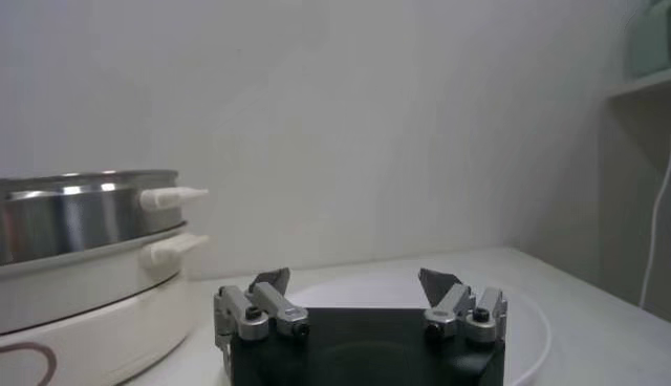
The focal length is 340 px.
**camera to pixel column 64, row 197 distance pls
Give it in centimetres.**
Estimated at 33 centimetres.

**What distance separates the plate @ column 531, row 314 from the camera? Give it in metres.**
Looks like 0.37 metres.

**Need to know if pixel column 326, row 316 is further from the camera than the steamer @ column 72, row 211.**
no

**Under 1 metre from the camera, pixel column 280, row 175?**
yes

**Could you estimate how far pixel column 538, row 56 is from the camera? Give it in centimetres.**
Estimated at 69 centimetres.

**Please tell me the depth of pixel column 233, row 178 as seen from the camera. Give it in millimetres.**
719 millimetres.

